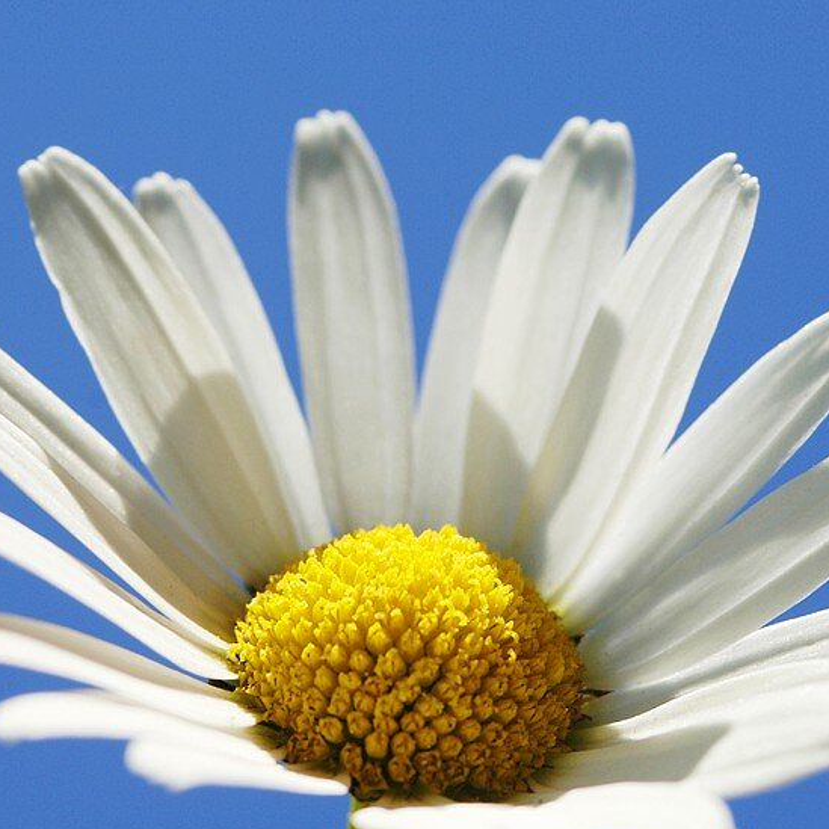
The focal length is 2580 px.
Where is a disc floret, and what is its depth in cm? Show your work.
Location: (411, 665)
Edge pixels: (239, 624), (577, 704)
Size in the image = √((577 - 239)² + (704 - 624)²) = 347 px
True size ≈ 1.4 cm
Depth = focal length × true size / size in the image = 2580 × 1.4 / 347 = 10.4 cm
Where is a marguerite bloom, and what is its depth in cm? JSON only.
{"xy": [450, 512], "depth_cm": 11.9}
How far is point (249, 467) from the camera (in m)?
0.116
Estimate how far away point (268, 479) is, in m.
0.117
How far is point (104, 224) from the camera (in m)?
0.110
